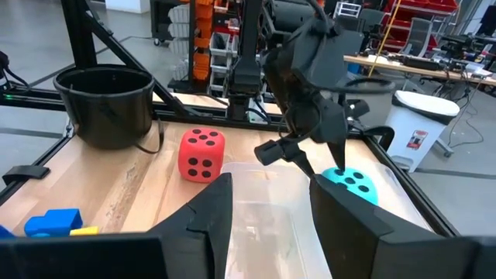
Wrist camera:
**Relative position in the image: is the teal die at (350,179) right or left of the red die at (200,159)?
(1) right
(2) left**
(1) right

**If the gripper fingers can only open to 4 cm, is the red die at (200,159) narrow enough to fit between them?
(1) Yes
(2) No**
(2) No

